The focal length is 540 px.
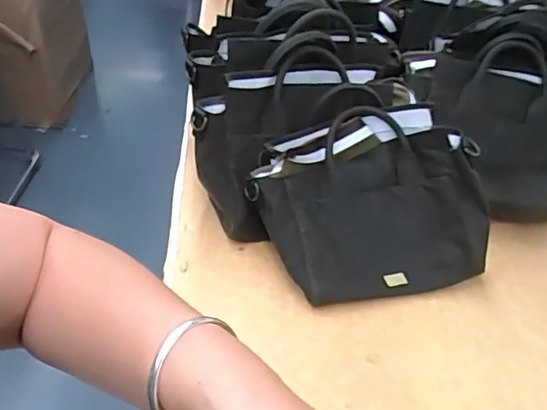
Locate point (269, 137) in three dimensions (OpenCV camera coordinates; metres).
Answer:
(-0.005, -0.087, 0.687)

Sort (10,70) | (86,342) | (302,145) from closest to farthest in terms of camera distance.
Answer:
(86,342)
(302,145)
(10,70)

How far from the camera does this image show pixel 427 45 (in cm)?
80.4

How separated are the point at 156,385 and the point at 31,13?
5.185ft

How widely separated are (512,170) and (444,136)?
13.3 cm

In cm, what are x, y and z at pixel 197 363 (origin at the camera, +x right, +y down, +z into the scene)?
(-3.5, 7.3, 24.9)

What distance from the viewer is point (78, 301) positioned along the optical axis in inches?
11.55

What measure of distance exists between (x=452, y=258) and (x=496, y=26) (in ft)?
1.11

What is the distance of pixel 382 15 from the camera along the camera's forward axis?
0.88 m

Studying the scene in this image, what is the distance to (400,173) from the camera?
27.65 inches

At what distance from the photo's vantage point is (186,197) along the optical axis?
785 mm

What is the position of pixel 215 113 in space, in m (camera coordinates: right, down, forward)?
(-0.072, -0.114, 0.669)

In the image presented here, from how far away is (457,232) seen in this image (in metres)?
0.70

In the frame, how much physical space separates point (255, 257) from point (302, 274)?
0.267ft

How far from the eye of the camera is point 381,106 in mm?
698

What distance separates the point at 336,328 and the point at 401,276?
0.11 metres

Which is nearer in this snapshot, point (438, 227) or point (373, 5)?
point (438, 227)

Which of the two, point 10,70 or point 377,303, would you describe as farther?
point 10,70

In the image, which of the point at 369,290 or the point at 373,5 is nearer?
the point at 369,290

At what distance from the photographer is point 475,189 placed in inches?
26.64

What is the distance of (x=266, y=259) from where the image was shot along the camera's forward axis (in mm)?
706

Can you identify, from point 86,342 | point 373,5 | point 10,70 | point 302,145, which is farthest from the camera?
point 10,70

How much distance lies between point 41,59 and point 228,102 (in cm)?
131.7
